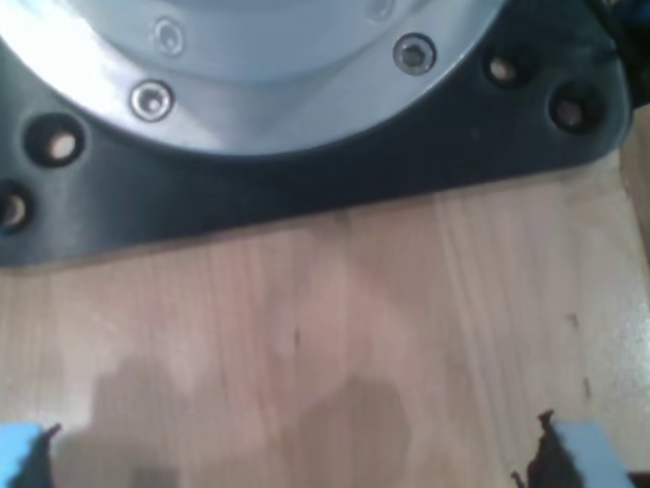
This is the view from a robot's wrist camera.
- How far away from the viewer does the pale wooden table at (325, 311) sit?
A. 0.179 meters
B. 0.291 meters
- A. 0.179 meters
- Camera-to-spot at pixel (454, 209) range?
A. 0.182 meters
B. 0.056 meters
C. 0.083 meters
D. 0.123 meters
- A. 0.182 meters
- what is distance of the spot at pixel (278, 247) to the camera
A. 0.712 meters
B. 0.358 meters
C. 1.416 meters
D. 0.180 meters
- D. 0.180 meters
- Does the spot at pixel (269, 435) lie beyond 0.4 meters of the camera?
A. Yes
B. No
- B. No
- Is the spot at pixel (365, 457) out past 0.1 meters from the camera?
A. No
B. Yes
- B. Yes
